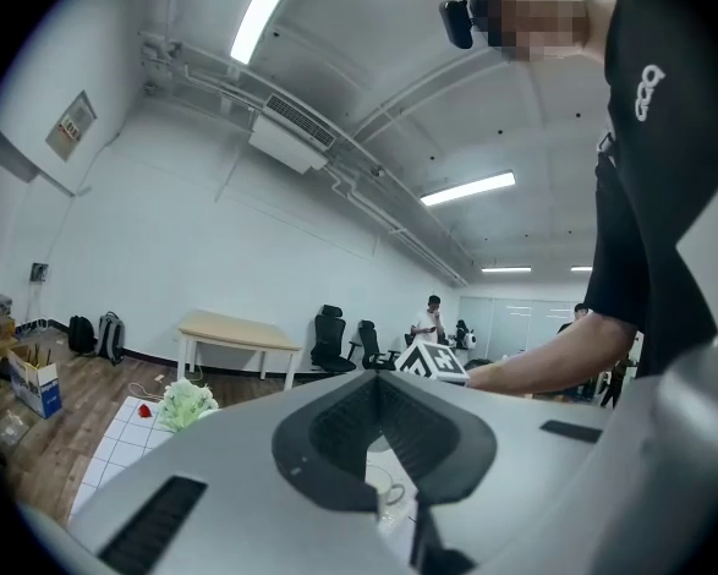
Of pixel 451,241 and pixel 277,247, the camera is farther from pixel 451,241.
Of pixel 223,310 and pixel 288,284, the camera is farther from pixel 288,284.
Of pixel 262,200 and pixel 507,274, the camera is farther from pixel 507,274.
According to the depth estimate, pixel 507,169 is 204 cm from the camera.
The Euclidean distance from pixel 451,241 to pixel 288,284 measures 427 cm.
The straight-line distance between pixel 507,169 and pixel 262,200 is 366 cm.
